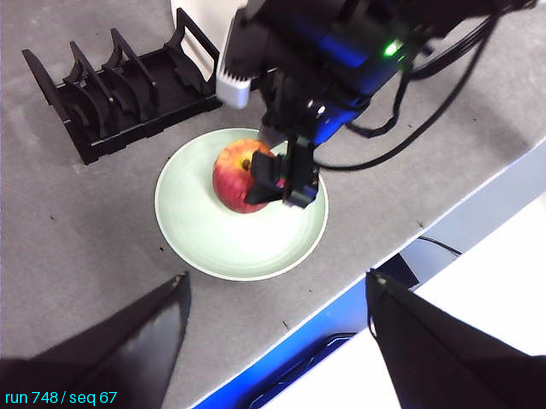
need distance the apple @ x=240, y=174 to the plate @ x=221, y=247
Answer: Roughly 3.5 inches
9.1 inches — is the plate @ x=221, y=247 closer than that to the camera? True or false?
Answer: False
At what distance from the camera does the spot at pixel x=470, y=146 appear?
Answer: Roughly 22.5 inches
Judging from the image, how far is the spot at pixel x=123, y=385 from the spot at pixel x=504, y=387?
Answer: Roughly 3.0 inches
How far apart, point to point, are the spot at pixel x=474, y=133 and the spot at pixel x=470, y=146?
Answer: Roughly 1.1 inches
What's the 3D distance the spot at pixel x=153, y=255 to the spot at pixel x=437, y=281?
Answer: Roughly 13.3 inches
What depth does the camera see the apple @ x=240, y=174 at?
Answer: Roughly 16.0 inches
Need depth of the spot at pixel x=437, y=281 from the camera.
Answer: Roughly 18.6 inches
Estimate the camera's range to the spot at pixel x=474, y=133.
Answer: Roughly 23.0 inches
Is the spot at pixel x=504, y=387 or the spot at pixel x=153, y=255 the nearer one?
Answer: The spot at pixel x=504, y=387
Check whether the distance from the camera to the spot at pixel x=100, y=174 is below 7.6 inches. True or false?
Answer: False
